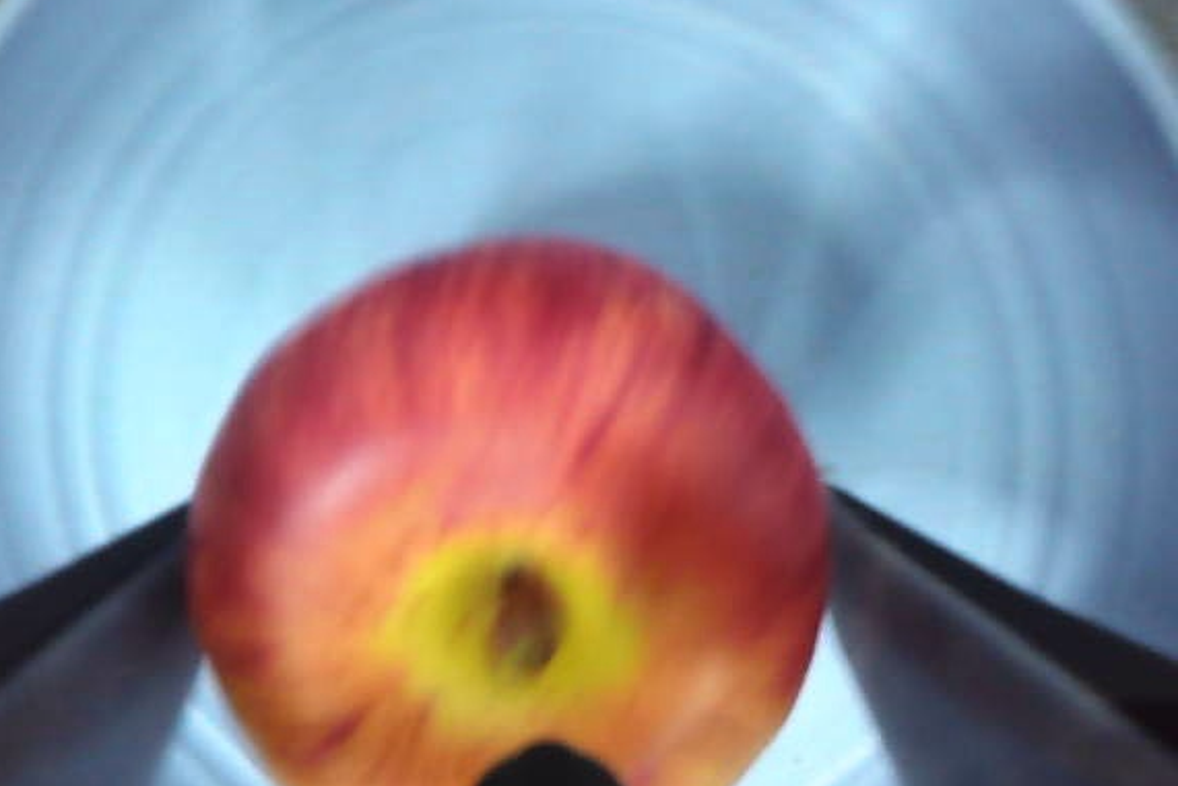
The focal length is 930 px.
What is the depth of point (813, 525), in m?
0.093
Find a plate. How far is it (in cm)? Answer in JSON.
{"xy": [809, 73], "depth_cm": 13.9}
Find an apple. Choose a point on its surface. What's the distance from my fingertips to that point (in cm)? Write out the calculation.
Where the fingertips would meet: pixel (533, 506), depth ≈ 13.4 cm
Apple: pixel (510, 514), depth ≈ 8.4 cm
Forward = object depth − fingertip depth = 8.4 − 13.4 = -5.0 cm
Right of the fingertips ≈ -0.2 cm
Down from the fingertips ≈ -0.9 cm
Straight-line distance = √(forward² + right² + down²) = √((-5.0)² + (-0.2)² + (-0.9)²) = 5.1 cm
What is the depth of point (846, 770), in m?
0.147
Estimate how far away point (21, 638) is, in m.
0.086
